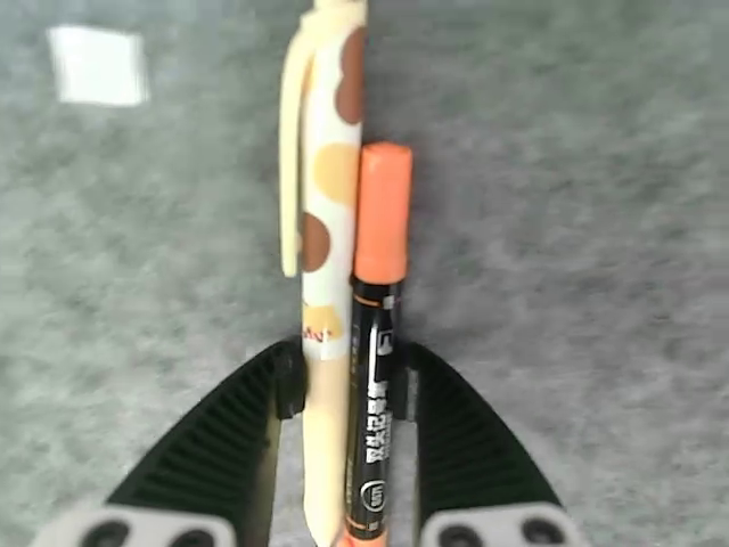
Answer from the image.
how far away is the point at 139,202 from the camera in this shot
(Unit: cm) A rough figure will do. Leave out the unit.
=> 14
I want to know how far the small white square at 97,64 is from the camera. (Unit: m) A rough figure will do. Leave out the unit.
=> 0.13
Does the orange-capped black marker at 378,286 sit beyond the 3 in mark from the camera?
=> yes
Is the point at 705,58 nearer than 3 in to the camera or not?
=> no
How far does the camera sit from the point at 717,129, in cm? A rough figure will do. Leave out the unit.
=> 12
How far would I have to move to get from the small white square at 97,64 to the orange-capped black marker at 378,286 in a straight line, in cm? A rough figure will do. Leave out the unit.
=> 9
